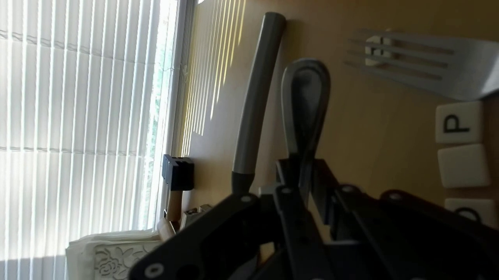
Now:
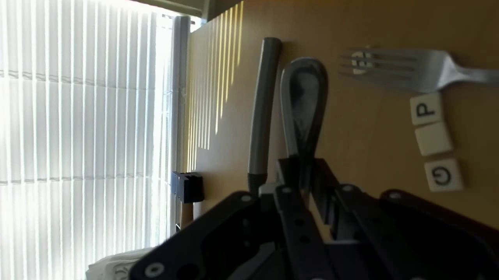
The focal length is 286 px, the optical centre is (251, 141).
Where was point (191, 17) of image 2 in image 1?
out of view
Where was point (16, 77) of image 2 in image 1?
[5, 37]
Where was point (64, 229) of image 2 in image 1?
[50, 202]
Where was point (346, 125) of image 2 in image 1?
[348, 130]
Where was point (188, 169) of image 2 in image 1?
[182, 154]
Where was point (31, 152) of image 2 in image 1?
[18, 119]
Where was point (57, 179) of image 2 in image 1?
[45, 149]
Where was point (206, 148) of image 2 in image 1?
[200, 134]
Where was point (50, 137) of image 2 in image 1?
[39, 105]
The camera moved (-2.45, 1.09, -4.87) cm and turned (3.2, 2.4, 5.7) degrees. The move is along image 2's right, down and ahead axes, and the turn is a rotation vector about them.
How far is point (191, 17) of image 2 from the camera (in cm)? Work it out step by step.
Match in image 1: out of view, so can't triangulate
Estimated depth ≈ 68.0 cm
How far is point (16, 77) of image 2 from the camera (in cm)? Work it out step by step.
Match in image 1: (5, 37)
Lens distortion: small
Corrected for the turn = (5, 37) rotated by (-3.2, -2.4, -5.7) degrees = (-21, 77)
Shift in x = -21 - 16 = -37 px
Pixels from centre = -21 - 251 = -272 px
Depth = (focal length × move right - pixels from centre × move ahead) / shift = (286 × (-2.45) - (-272) × (-4.87)) / (-37) = (-700.7 - 1324.64) / (-37) = -2025.34 / (-37) = 54.7 cm
